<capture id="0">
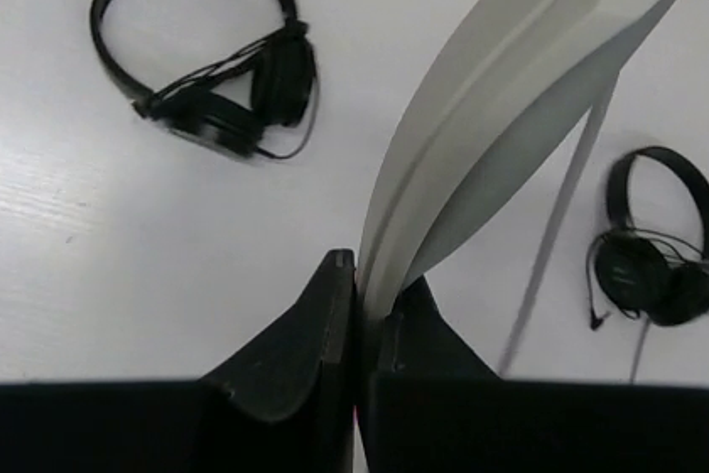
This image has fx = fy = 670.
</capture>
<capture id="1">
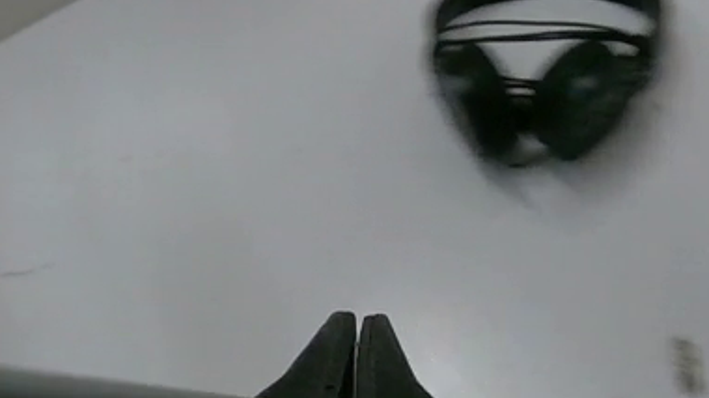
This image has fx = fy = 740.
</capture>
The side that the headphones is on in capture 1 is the right.
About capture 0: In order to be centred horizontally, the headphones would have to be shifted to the right.
